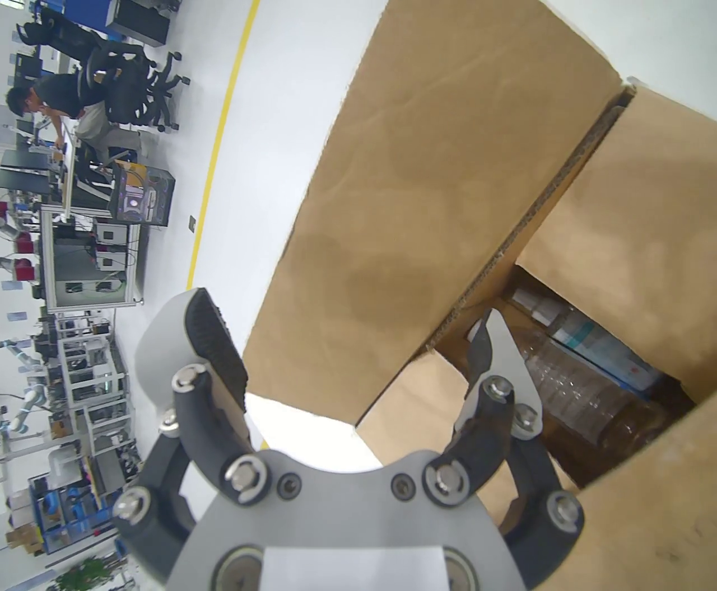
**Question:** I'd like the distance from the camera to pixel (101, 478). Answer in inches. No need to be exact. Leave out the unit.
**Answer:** 132

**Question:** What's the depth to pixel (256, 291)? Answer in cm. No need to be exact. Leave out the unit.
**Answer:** 163

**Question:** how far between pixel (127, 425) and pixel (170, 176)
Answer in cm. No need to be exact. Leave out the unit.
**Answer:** 369

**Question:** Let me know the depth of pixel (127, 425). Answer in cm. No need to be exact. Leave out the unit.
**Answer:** 372

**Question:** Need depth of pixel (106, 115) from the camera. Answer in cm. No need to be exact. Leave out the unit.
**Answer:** 217

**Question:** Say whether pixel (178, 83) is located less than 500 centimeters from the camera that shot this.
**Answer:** Yes.

